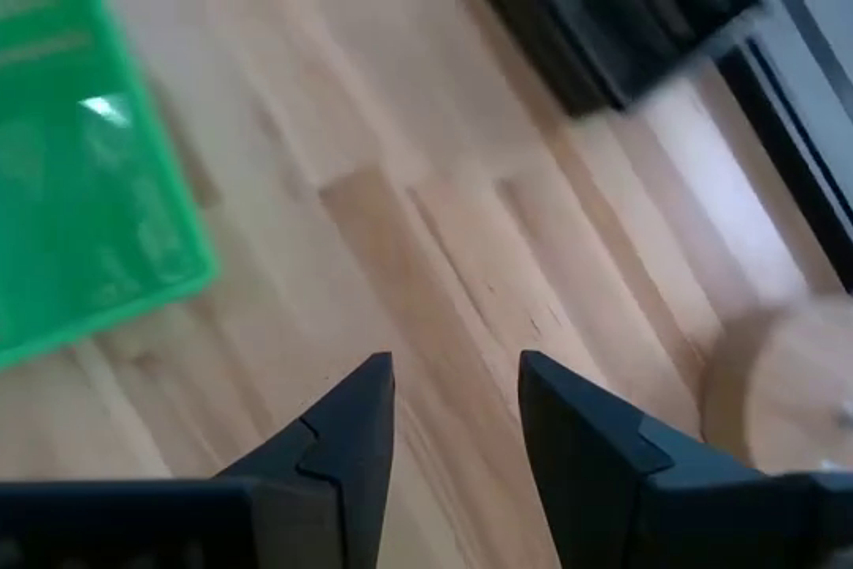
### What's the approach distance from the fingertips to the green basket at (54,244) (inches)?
5.6 inches

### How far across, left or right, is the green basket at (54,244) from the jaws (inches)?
Left: 7.3 inches

